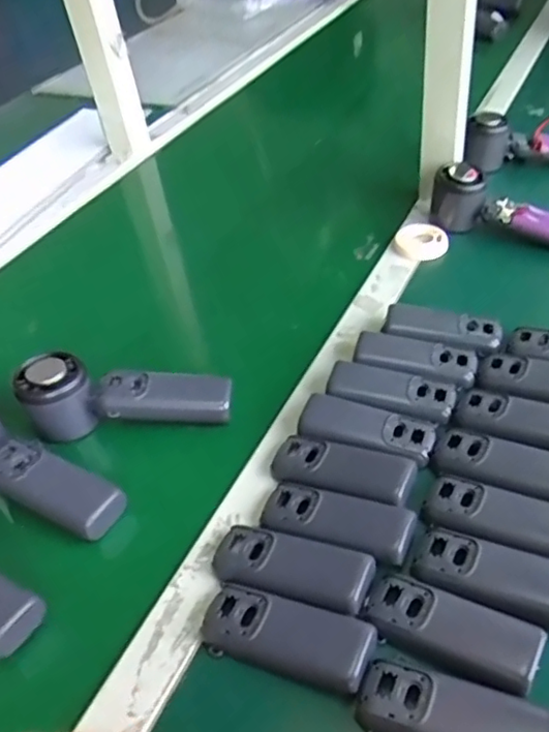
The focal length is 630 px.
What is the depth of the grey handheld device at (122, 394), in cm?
50.8
